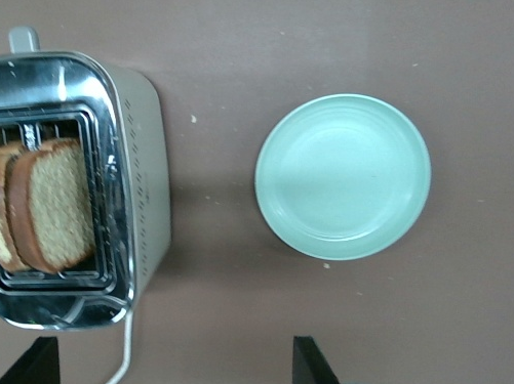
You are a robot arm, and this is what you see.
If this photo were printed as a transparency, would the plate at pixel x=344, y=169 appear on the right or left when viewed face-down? Left.
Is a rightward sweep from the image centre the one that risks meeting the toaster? No.
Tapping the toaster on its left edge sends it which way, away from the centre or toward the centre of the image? Toward the centre.
